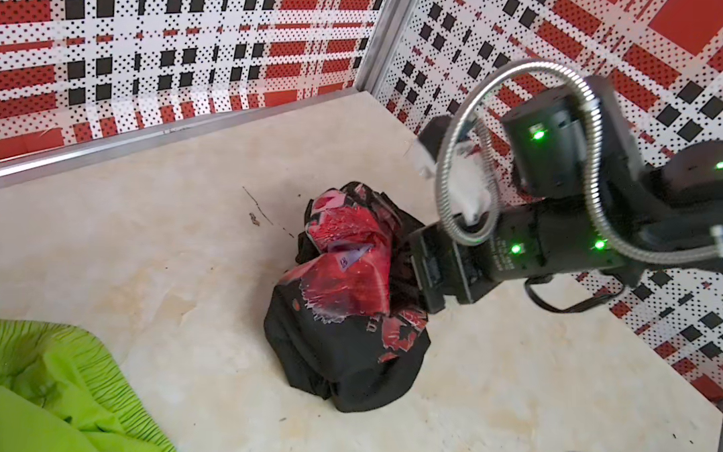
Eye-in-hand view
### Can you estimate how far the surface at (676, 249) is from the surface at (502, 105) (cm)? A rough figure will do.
49

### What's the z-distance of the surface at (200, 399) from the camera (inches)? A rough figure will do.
15

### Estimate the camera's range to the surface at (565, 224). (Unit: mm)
331

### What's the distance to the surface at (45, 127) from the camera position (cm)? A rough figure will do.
49

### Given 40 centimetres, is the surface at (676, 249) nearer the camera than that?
Yes

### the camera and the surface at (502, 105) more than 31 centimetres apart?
Yes

